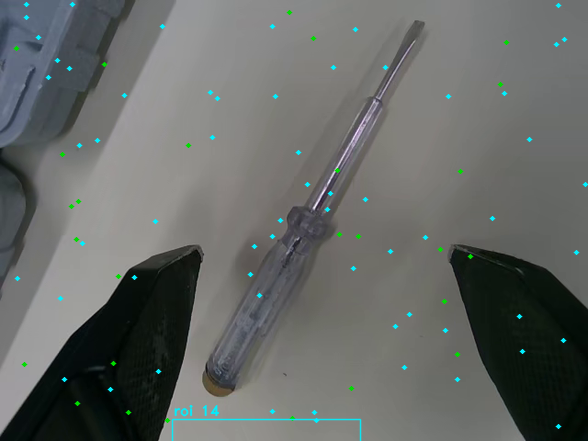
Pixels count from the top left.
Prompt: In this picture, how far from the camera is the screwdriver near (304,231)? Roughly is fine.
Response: About 109 mm

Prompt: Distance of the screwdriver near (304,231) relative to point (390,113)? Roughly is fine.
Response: About 43 mm

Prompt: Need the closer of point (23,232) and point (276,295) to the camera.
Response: Point (276,295)

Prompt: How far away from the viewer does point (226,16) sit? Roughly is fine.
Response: About 112 mm

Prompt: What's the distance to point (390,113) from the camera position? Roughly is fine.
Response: About 107 mm

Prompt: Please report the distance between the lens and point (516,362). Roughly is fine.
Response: About 72 mm

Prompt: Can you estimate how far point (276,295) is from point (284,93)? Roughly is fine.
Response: About 63 mm

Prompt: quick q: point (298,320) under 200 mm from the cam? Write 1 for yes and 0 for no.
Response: 1

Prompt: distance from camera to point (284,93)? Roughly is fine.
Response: About 112 mm

